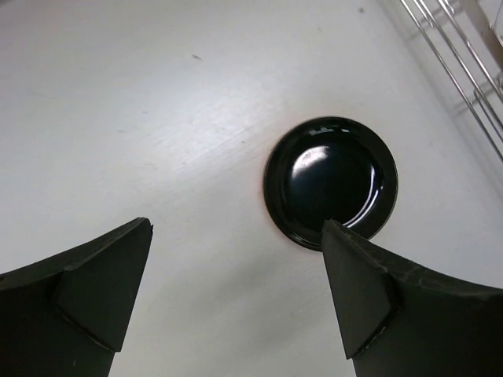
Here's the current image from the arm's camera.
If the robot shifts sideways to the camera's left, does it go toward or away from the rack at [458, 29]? away from
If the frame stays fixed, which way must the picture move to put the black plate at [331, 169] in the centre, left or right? left
